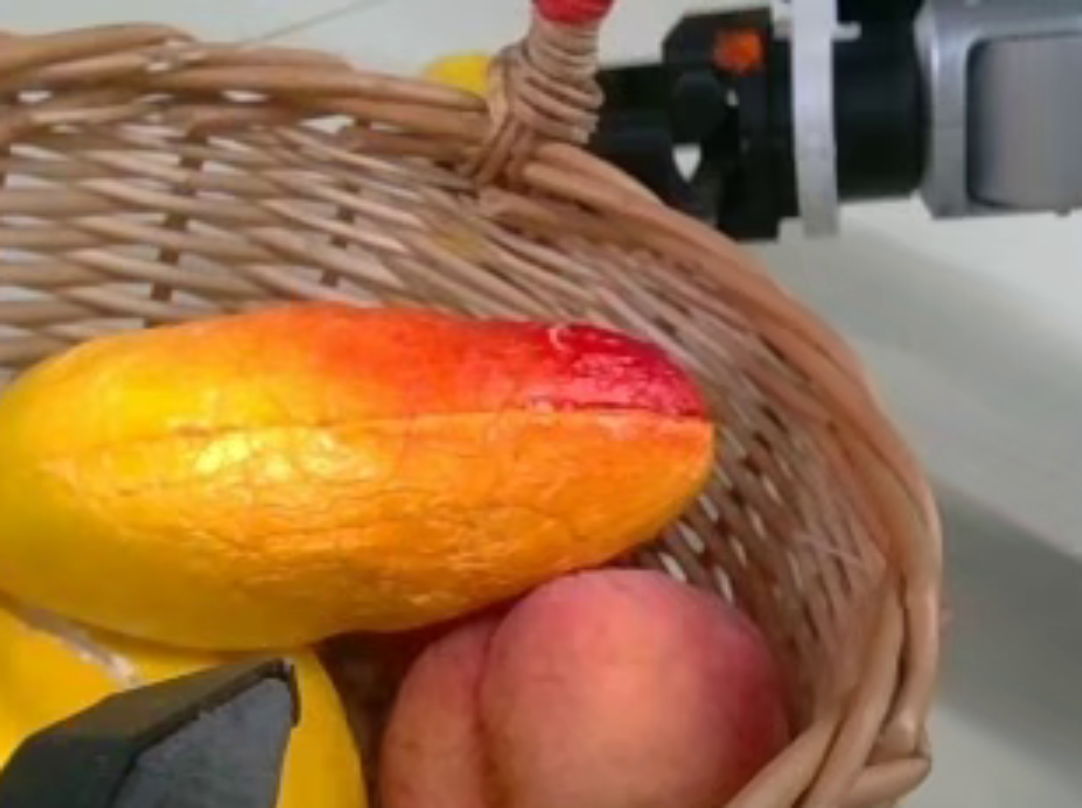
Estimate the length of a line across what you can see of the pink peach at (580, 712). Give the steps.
Real span ≈ 6.6 cm
Edge pixels: (381, 780), (769, 650)
Apparent span = √((769 - 381)² + (780 - 650)²) = 409 px
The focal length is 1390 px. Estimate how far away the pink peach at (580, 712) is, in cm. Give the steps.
Distance = focal length · real span / apparent span = 1390 · 6.6 / 409 = 22.4 cm
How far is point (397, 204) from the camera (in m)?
0.269
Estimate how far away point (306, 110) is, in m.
0.257
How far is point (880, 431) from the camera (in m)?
0.220
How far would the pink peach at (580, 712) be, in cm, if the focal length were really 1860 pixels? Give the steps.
Distance = focal length · real span / apparent span = 1860 · 6.6 / 409 = 30.0 cm
